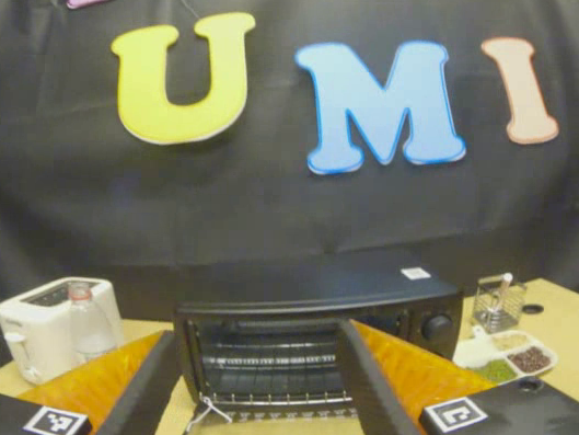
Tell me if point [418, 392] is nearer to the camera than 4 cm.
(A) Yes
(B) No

B

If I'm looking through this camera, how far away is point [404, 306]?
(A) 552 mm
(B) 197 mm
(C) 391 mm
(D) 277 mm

C

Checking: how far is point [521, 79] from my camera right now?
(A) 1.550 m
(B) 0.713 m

B

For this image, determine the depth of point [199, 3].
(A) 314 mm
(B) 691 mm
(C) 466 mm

B

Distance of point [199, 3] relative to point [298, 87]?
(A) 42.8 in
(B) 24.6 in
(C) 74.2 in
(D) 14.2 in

D

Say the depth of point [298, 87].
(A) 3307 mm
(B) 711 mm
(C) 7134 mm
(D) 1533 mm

B

